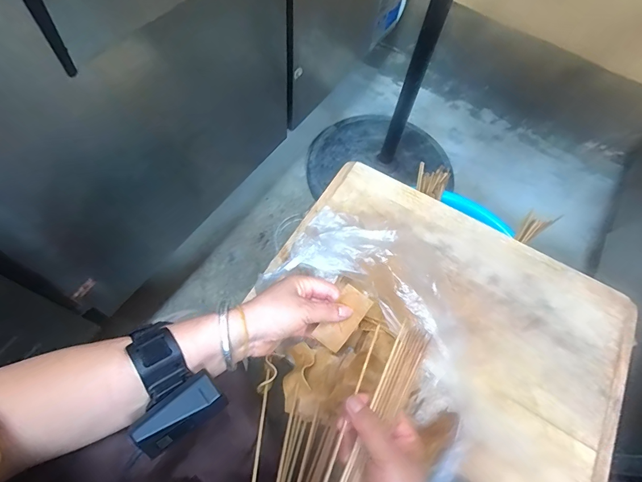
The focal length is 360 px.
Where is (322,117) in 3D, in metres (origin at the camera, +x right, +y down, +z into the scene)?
(0.005, -0.396, 1.167)

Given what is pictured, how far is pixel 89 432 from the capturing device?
0.942ft

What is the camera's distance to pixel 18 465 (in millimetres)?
260

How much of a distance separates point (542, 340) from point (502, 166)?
0.80m

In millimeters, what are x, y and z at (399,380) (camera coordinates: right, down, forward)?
(74, 131, 343)

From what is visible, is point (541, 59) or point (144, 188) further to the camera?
point (541, 59)

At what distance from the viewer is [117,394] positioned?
294 mm

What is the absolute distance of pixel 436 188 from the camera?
23.81 inches

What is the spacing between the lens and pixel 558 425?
0.45m

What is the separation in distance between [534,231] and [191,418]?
0.55 meters

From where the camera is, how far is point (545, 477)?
16.78 inches

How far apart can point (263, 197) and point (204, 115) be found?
414mm

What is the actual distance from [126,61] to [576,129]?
124.6 cm

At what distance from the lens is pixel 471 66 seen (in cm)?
117.7

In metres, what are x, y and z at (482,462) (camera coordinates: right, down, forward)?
(0.191, 0.263, 0.431)

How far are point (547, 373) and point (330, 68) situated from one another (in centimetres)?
75.2

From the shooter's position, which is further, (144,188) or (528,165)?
(528,165)

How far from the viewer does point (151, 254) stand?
69.6 cm

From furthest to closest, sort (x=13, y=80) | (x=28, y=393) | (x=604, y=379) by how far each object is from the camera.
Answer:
1. (x=604, y=379)
2. (x=13, y=80)
3. (x=28, y=393)

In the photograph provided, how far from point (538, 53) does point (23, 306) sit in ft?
4.55

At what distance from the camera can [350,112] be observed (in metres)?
1.21

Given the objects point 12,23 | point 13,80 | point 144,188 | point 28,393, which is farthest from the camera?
point 144,188

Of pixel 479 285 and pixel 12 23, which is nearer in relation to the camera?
pixel 12 23
